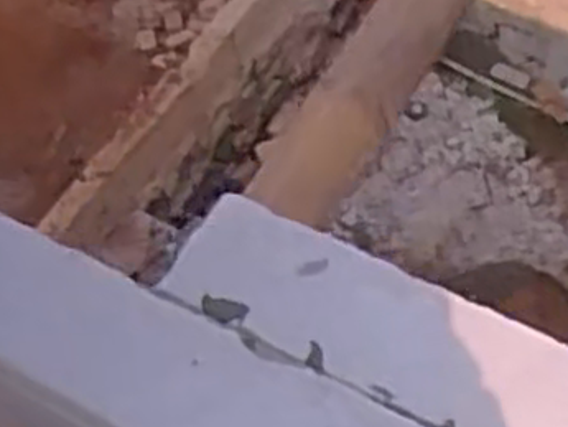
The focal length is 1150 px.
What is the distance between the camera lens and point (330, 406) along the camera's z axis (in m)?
0.550

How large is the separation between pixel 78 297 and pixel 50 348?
0.102ft

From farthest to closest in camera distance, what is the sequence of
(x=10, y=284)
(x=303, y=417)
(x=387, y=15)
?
(x=387, y=15) > (x=10, y=284) > (x=303, y=417)

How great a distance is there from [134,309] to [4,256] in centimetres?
7.8

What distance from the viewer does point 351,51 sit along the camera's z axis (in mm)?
872

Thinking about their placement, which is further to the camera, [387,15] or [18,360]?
[387,15]

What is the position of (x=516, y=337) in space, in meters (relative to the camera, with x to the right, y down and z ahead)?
(0.117, 0.062, 0.568)

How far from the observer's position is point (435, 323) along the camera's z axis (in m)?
0.571

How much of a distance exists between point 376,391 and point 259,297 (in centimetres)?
8.3

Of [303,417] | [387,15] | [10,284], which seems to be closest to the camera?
[303,417]

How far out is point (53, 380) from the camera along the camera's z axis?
57.5cm

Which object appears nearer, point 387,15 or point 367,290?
point 367,290

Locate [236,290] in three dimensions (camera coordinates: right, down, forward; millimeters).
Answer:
(-25, 41, 599)

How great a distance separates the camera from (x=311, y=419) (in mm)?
547

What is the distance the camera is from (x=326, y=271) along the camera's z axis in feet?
1.964

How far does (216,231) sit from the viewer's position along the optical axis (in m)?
0.626

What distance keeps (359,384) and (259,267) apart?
88 mm

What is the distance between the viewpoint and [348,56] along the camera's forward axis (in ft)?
2.877

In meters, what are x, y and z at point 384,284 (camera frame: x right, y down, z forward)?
(0.052, 0.037, 0.587)

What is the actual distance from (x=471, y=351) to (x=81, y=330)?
197mm

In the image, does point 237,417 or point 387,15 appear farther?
point 387,15

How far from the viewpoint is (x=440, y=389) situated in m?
0.554

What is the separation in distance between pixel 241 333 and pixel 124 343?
0.193 feet
